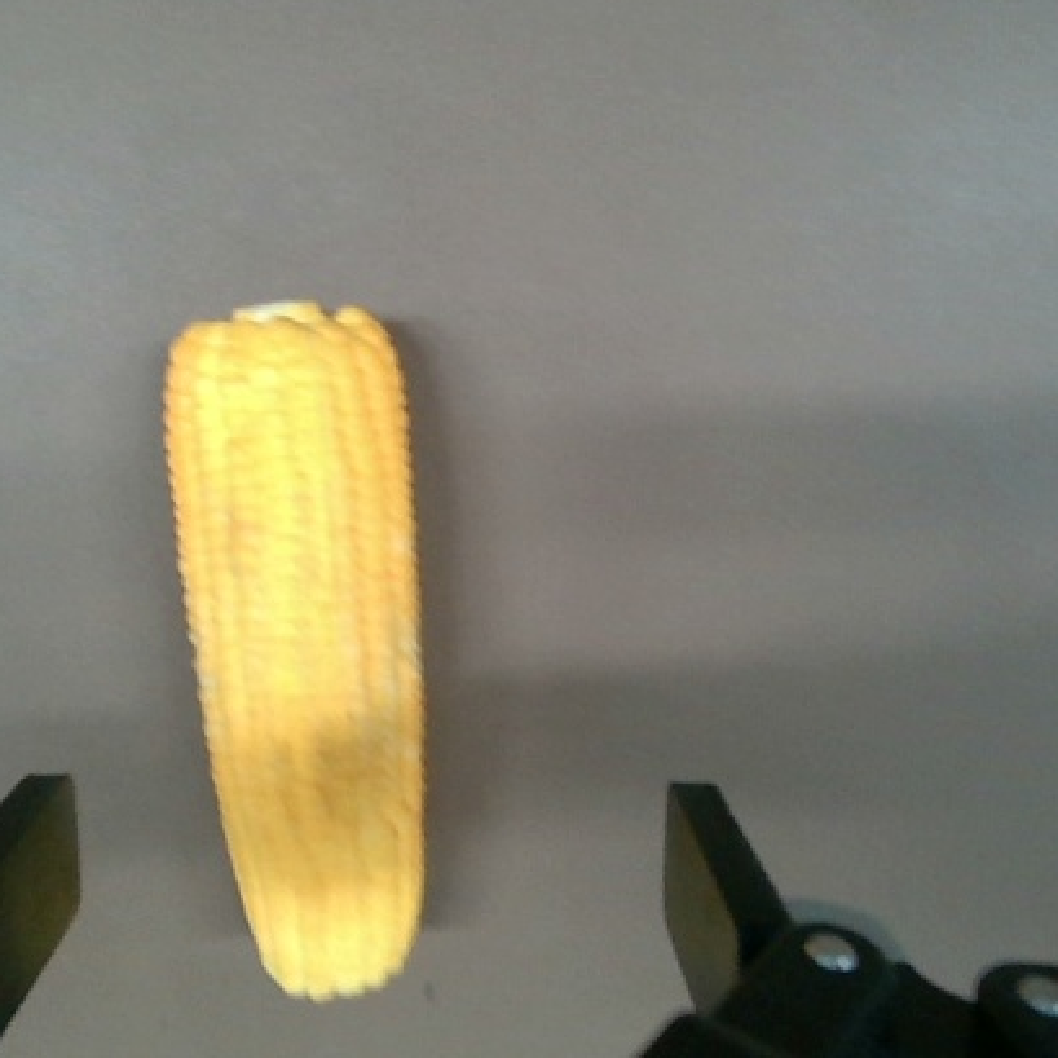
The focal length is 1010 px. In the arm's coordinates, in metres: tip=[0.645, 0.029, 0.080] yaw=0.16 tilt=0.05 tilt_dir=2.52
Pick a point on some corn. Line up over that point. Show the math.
Corn: pixel (298, 645)
Going straight down, the gripper lands at: (403, 701)
Gap right in the picture ~ -0.020 m
Gap up in the picture ~ 0.014 m
Picture right, in the arm's axes = (cos(yaw), sin(yaw)) = (cos(0.16), sin(0.16)) = (0.987, 0.159)
Picture up, in the arm's axes = (-sin(yaw), cos(yaw)) = (-0.159, 0.987)
Move = gap right * picture right + gap up * picture up = -0.020 * (0.987, 0.159) + 0.014 * (-0.159, 0.987) = (-0.022, 0.011) m
Goal = tip + move = (0.645, 0.029) + (-0.022, 0.011) = (0.623, 0.040) m
Length of the move = sqrt((-0.022)**2 + 0.011**2) = 0.025 m
Lined up before moving (within 0.02 m)? 0.025 >= 0.02, so no
